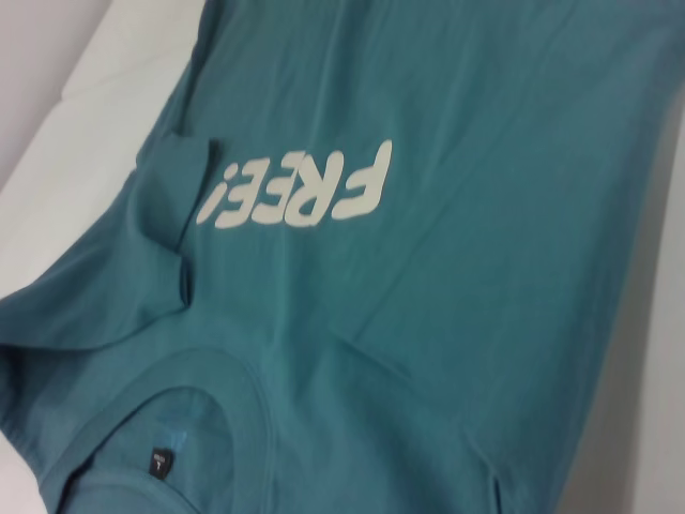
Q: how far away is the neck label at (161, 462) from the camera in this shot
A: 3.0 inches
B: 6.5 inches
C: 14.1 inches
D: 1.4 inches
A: C
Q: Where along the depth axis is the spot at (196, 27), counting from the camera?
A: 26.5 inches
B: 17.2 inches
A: A
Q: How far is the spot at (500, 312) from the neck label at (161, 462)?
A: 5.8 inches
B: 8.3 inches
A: B
